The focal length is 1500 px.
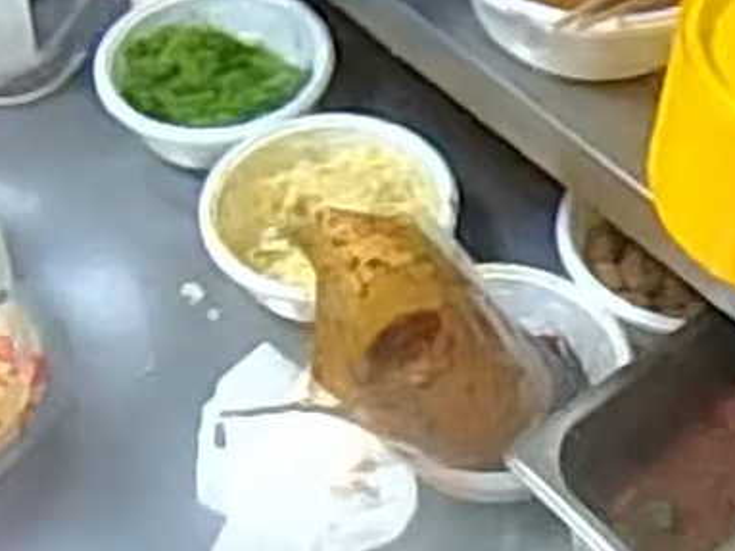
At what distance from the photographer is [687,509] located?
2.884ft

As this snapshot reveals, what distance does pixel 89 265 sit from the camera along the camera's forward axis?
1261 mm

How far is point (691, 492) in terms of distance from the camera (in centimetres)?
88.7

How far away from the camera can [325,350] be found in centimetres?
89.1

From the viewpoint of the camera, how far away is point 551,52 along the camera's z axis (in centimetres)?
85.5

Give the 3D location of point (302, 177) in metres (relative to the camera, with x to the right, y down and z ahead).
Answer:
(-0.046, -0.070, 1.101)

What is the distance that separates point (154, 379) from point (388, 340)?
0.614ft

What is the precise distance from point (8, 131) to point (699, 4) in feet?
2.217

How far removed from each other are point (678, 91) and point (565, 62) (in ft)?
0.470

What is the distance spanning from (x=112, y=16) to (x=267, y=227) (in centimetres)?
25.3

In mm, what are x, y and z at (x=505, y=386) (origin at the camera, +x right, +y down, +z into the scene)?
(83, 67, 900)

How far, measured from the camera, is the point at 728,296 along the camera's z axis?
743mm

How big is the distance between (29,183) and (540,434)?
0.560 m

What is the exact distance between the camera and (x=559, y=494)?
0.827 m

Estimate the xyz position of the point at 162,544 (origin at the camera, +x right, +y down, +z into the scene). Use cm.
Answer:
(-12.9, 17.0, 95.6)

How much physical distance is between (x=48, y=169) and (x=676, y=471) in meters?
0.596

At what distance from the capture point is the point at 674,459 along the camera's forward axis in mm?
905

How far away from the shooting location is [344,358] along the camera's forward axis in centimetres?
90.3
